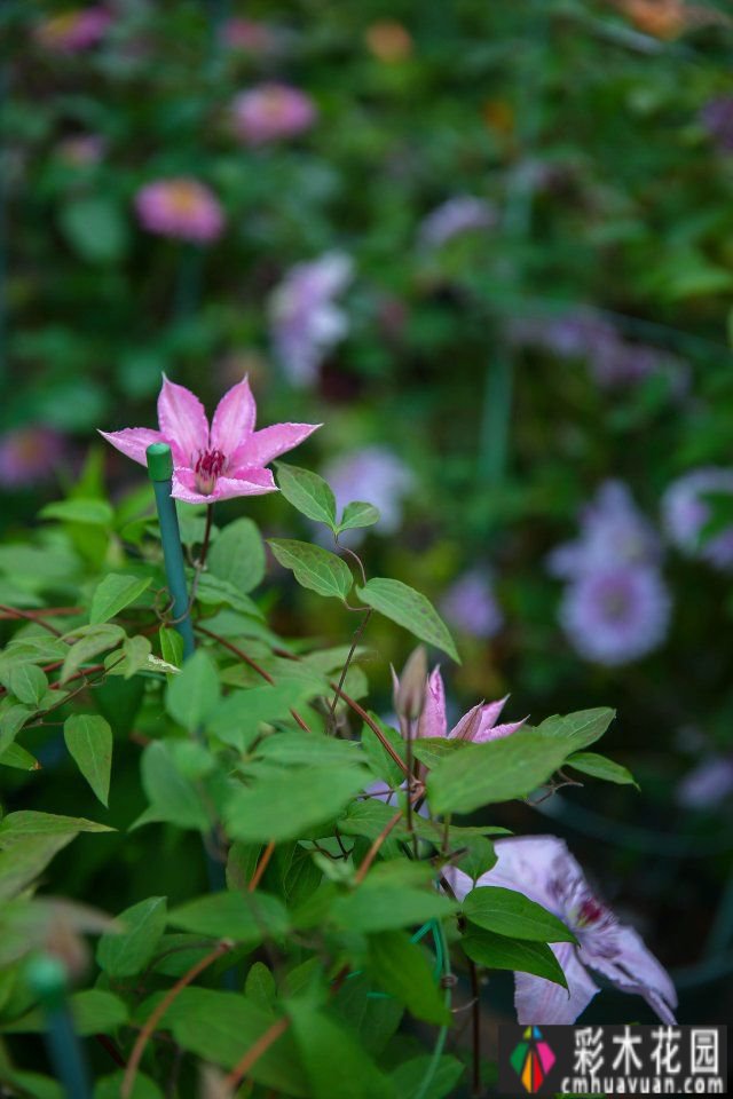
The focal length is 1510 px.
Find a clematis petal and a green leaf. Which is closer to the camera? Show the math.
Clematis petal: pixel (222, 485), depth ≈ 71.4 cm
Green leaf: pixel (230, 1036), depth ≈ 60.3 cm
Depths: 60.3 < 71.4
Closer: green leaf
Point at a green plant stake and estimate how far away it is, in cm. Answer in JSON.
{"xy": [171, 539], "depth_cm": 70.4}
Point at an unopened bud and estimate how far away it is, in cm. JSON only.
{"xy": [411, 686], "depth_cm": 64.6}
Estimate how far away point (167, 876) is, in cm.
94.6
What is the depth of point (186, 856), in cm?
95.6
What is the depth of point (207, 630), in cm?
79.0
